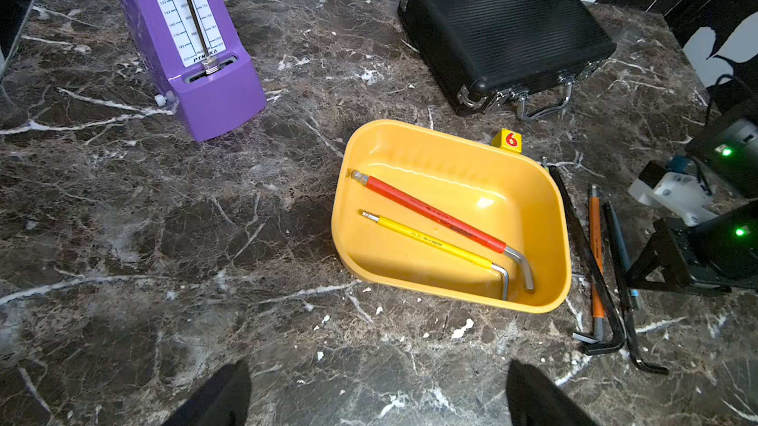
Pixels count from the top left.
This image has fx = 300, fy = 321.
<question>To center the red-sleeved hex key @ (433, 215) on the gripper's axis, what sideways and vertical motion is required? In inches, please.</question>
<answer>Right by 2.3 inches, then down by 2.9 inches.</answer>
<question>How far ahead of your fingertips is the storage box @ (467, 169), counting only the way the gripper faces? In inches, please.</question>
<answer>Roughly 11.0 inches.</answer>
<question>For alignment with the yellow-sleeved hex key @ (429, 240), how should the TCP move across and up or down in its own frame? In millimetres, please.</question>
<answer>Right by 52 millimetres, then down by 94 millimetres.</answer>
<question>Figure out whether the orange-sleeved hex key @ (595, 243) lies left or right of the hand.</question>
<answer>Right.</answer>
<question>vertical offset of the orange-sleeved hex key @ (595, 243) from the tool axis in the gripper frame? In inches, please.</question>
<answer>Down by 4.9 inches.</answer>
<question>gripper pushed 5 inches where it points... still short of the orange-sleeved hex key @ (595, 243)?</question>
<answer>Yep.</answer>
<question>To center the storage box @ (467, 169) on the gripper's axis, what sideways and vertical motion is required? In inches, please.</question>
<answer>Right by 4.0 inches, then down by 1.5 inches.</answer>
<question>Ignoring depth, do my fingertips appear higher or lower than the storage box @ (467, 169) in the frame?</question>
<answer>Lower.</answer>
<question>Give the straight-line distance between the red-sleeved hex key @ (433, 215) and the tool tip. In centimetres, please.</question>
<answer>Roughly 25.6 centimetres.</answer>
